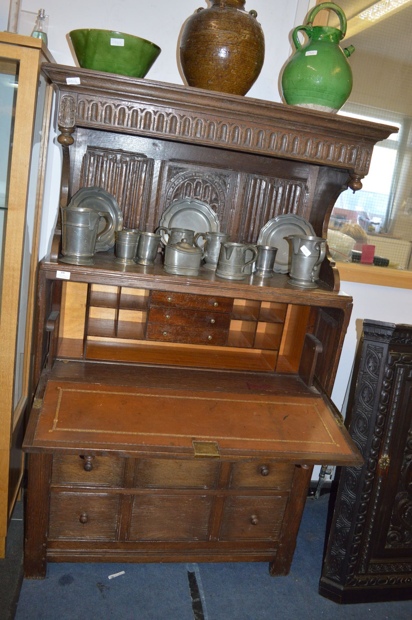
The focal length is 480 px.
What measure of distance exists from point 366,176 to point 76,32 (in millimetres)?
1412

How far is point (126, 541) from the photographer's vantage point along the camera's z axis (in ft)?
5.96

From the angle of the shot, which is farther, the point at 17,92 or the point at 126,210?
the point at 126,210

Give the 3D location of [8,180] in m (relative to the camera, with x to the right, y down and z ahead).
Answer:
(-0.69, -0.45, 1.67)

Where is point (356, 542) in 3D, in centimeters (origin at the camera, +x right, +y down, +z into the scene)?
(58, 90, 185)

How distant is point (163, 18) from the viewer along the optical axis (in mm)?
1971

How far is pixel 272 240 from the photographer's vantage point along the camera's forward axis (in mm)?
2039

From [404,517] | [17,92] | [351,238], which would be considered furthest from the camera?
[351,238]

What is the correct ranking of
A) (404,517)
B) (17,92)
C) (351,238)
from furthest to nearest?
(351,238)
(404,517)
(17,92)

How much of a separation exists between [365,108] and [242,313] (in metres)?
1.13

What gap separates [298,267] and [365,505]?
0.95 m

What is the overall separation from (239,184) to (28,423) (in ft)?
4.07

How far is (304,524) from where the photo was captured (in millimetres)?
2332

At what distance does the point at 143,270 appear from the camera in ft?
5.68

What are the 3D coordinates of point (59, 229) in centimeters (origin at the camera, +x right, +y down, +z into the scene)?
(-53, -29, 173)

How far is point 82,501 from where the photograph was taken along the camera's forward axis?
1.75 meters

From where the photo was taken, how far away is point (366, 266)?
236cm

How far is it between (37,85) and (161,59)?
2.07 feet

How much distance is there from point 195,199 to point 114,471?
1.11 meters

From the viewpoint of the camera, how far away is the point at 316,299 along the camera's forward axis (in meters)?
1.78

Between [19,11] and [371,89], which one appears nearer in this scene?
[19,11]

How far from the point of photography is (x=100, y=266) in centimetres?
169
